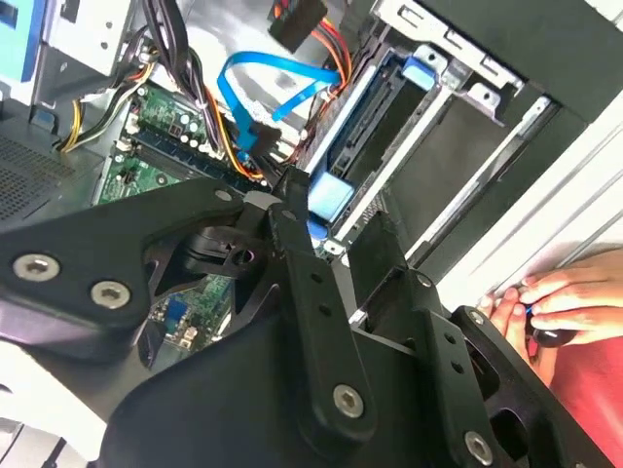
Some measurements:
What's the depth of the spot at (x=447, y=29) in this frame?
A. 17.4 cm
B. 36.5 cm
A
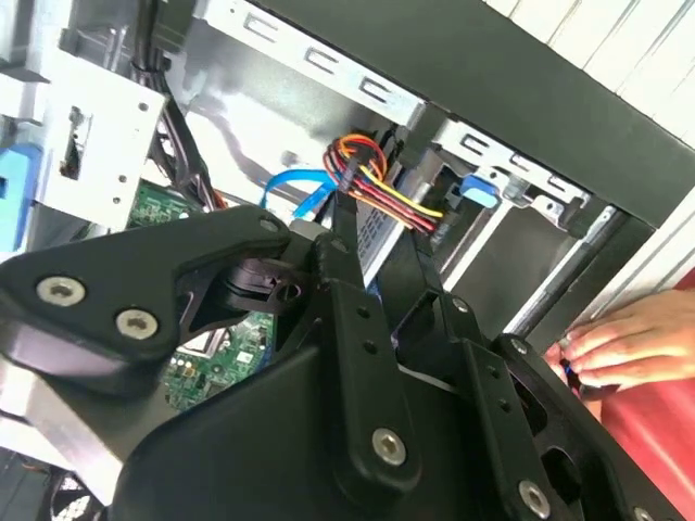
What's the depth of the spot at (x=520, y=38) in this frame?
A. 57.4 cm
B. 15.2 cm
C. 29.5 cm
B
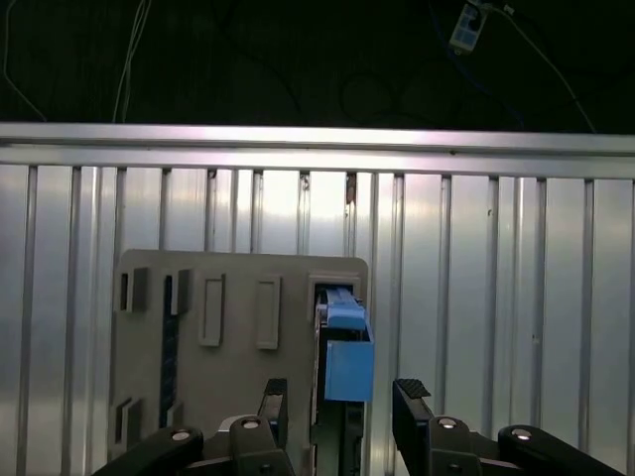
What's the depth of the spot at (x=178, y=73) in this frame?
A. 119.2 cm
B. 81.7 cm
A
